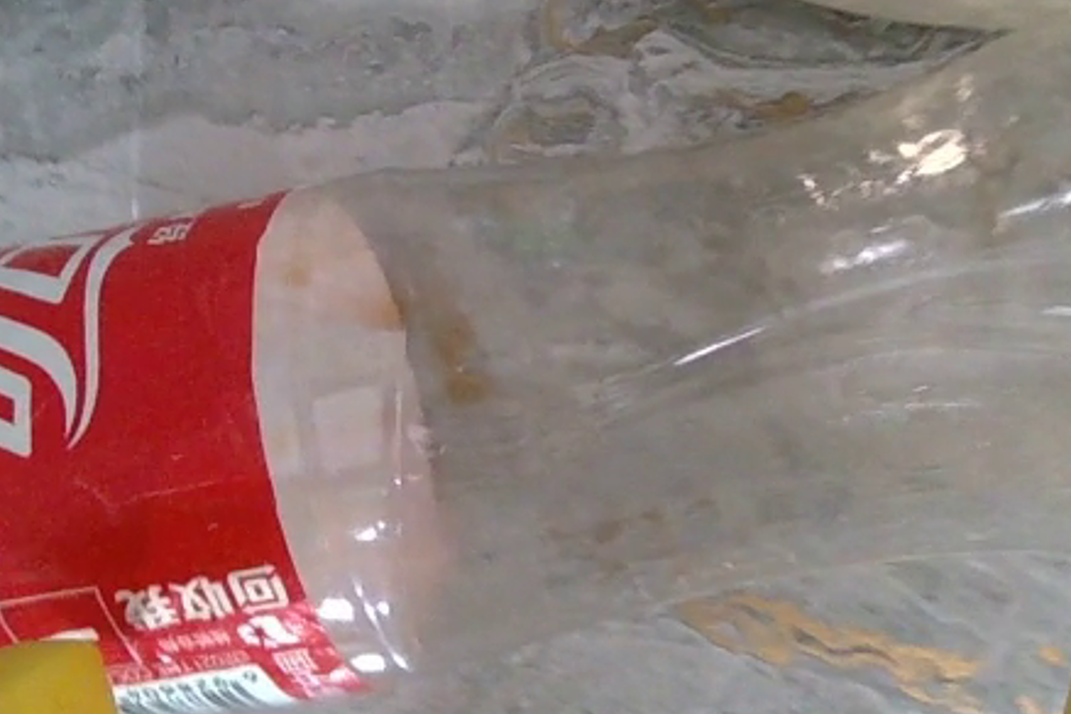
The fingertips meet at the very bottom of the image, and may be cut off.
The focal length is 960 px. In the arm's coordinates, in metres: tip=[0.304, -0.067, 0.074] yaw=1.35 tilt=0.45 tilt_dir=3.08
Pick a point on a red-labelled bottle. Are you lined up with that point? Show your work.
Red-labelled bottle: pixel (509, 409)
Spot straight below the gripper: (614, 555)
Gap right in the image ≈ -0.016 m
Gap up in the image ≈ 0.023 m
Image right, in the arm's axes = (cos(yaw), sin(yaw)) = (cos(1.35), sin(1.35)) = (0.219, 0.976)
Image up, in the arm's axes = (-sin(yaw), cos(yaw)) = (-0.976, 0.219)
Move = gap right × image right + gap up × image up = -0.016 × (0.219, 0.976) + 0.023 × (-0.976, 0.219) = (-0.026, -0.011) m
Goal = tip + move = (0.304, -0.067) + (-0.026, -0.011) = (0.278, -0.078) m
Length of the move = √((-0.026)² + (-0.011)²) = 0.028 m
Lined up (within 0.02 m)? 0.028 ≥ 0.02, so no
